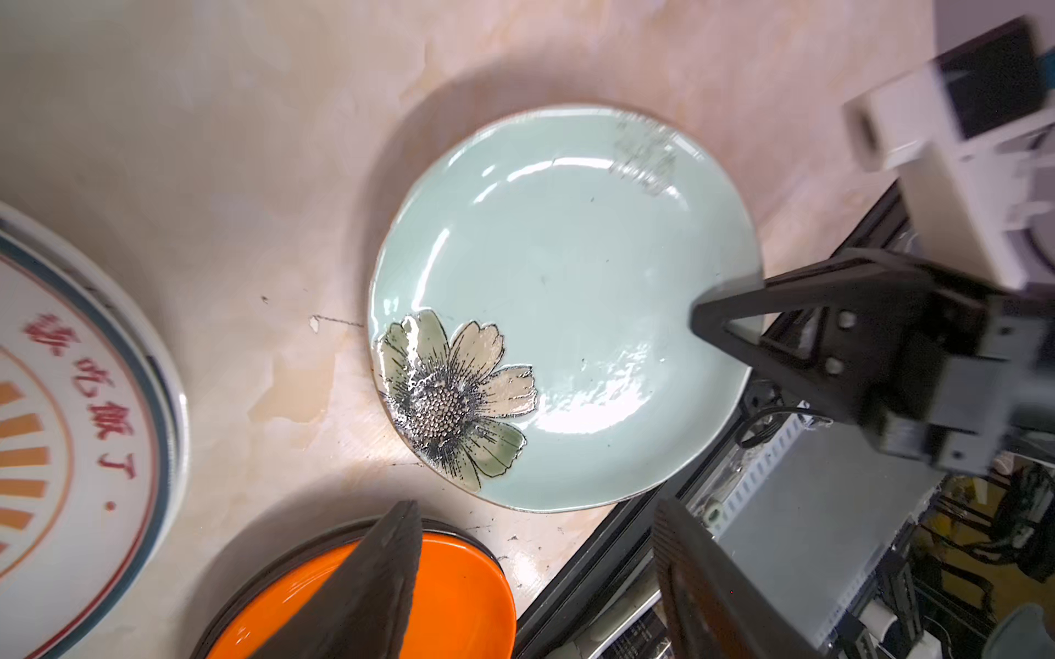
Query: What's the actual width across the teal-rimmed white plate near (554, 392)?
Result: 0.160 m.
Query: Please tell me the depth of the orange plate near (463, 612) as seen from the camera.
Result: 0.219 m.
